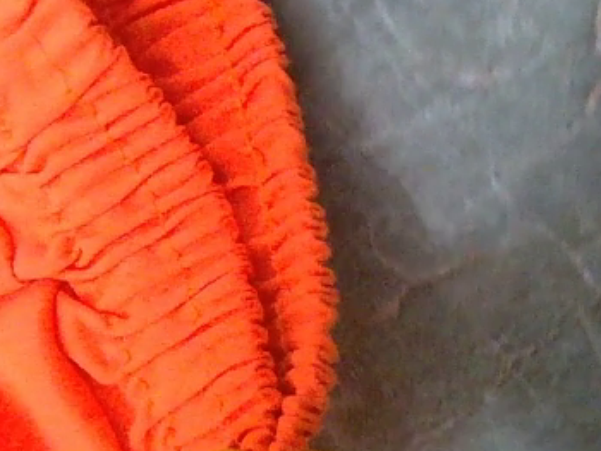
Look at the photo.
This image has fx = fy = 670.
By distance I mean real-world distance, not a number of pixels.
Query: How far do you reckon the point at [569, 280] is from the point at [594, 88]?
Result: 1.0 inches
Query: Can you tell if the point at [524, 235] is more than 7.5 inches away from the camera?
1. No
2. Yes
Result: 1.
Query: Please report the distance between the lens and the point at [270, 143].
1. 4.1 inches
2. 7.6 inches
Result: 1.
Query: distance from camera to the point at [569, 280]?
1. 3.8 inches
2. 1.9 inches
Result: 1.
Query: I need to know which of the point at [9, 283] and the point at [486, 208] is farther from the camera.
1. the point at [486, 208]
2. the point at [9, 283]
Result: 2.
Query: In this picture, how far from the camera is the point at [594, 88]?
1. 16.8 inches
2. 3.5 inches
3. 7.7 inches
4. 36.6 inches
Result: 2.
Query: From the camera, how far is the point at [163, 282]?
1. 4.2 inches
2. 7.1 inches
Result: 1.
